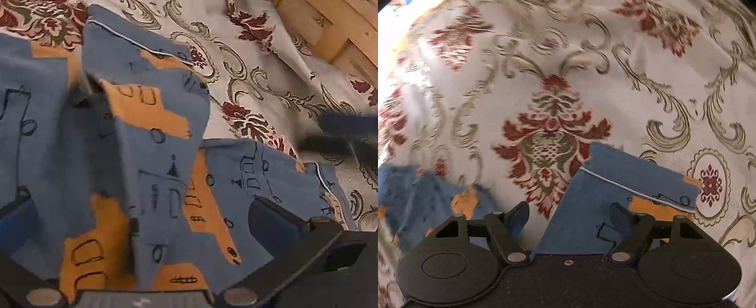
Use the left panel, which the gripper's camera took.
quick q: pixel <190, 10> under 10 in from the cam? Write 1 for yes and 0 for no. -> 0
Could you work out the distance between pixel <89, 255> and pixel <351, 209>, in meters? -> 0.344 m
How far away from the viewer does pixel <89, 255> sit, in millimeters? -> 156 mm
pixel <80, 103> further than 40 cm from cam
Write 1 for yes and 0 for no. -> 0
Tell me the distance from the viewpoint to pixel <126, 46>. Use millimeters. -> 298 mm
